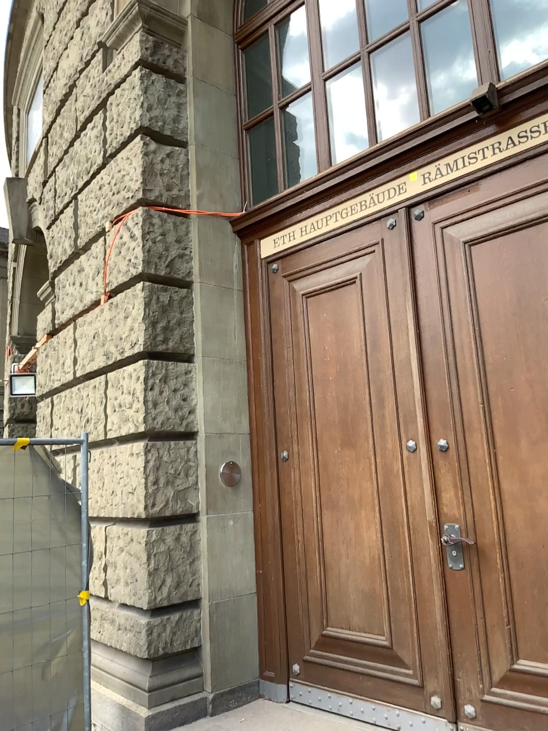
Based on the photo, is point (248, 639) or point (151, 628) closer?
point (151, 628)

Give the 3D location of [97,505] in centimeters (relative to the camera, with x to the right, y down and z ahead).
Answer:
(-117, 93, 402)

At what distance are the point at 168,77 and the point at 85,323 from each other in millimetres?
1837

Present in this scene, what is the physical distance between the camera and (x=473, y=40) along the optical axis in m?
3.19

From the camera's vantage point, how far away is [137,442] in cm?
380

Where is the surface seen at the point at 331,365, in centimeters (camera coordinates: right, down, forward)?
(34, 1, 372)

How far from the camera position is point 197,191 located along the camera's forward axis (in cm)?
420

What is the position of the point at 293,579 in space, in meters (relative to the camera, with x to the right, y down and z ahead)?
(0.12, 1.33, 3.77)

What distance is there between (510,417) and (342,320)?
1.18 metres

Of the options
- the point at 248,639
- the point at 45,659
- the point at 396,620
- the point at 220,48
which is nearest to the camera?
the point at 396,620

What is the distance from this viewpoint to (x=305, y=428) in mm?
3826

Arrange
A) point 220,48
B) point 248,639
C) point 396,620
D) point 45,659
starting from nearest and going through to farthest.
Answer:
point 396,620 → point 45,659 → point 248,639 → point 220,48

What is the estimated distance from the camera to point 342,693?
11.2ft

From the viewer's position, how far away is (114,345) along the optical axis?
13.6 feet

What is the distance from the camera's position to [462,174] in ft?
10.4

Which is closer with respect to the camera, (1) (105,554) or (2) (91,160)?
(1) (105,554)

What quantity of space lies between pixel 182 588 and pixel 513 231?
2749 millimetres

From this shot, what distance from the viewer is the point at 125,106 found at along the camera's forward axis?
14.5 ft

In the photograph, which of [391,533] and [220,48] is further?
[220,48]

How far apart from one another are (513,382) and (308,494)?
4.73 ft

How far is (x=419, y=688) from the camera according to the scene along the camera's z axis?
312 cm

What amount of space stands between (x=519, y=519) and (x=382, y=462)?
790 mm

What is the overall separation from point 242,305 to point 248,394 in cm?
63
